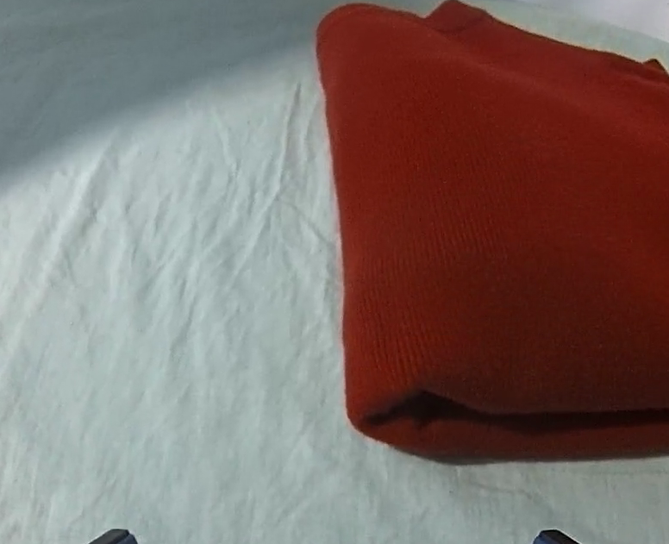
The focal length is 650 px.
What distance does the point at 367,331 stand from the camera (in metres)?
0.199

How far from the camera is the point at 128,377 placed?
232 millimetres

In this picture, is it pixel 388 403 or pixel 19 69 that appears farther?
pixel 19 69

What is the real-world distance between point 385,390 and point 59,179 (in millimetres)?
200

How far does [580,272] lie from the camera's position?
20.4cm

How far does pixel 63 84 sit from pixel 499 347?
0.291 meters

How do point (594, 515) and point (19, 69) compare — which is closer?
point (594, 515)

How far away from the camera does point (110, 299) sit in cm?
25.4

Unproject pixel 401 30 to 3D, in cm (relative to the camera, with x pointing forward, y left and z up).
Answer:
(30.4, -3.2, 11.9)

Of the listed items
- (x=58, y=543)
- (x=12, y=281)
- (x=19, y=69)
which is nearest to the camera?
(x=58, y=543)

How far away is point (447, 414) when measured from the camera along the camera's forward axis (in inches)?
7.96

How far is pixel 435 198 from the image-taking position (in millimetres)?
222

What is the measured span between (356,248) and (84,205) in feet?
0.457

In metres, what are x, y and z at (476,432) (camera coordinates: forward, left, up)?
(0.206, -0.047, -0.052)

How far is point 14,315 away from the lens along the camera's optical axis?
24.6cm

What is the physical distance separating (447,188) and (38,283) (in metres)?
0.170

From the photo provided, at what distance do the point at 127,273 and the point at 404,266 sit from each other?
0.121m

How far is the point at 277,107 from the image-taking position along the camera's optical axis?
0.336 m

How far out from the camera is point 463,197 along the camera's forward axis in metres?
0.221

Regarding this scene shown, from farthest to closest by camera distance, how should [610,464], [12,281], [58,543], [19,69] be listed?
[19,69], [12,281], [610,464], [58,543]

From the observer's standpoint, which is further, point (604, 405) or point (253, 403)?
point (253, 403)

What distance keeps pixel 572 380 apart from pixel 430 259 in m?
0.059

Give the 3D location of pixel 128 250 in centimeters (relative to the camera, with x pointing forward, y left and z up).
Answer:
(27.0, 8.8, 1.1)
